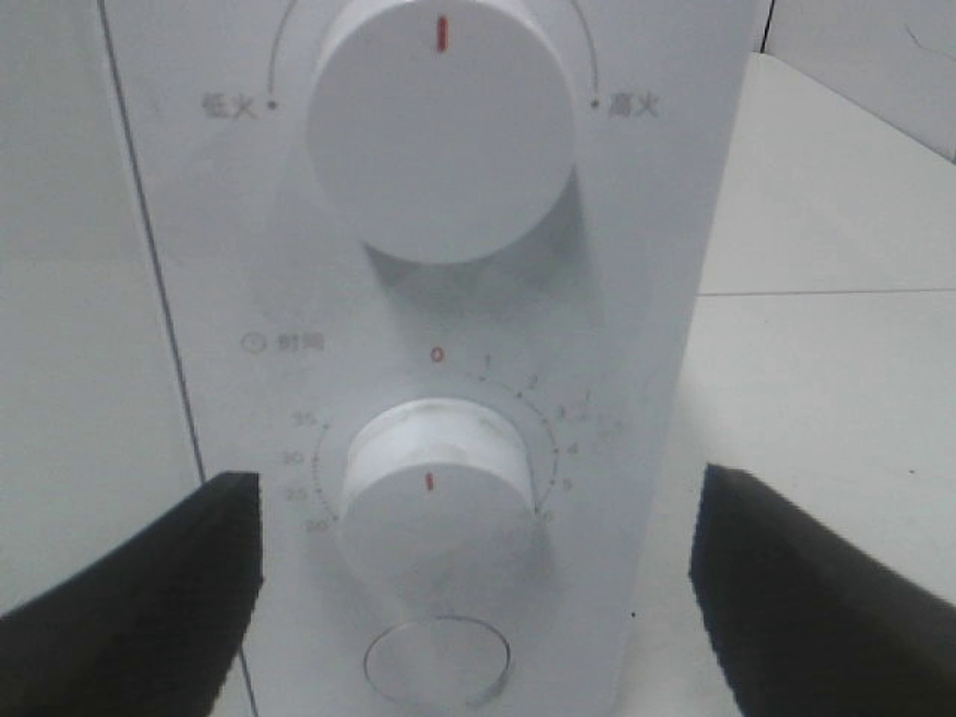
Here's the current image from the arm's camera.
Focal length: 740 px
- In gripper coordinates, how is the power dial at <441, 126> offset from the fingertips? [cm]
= 0.5 to the left, then 6.2 up, then 0.1 back
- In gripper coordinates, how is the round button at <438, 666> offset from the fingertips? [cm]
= 0.9 to the left, then 6.9 down, then 4.0 forward
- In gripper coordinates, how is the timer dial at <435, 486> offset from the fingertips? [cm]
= 0.7 to the left, then 0.0 up, then 1.0 forward
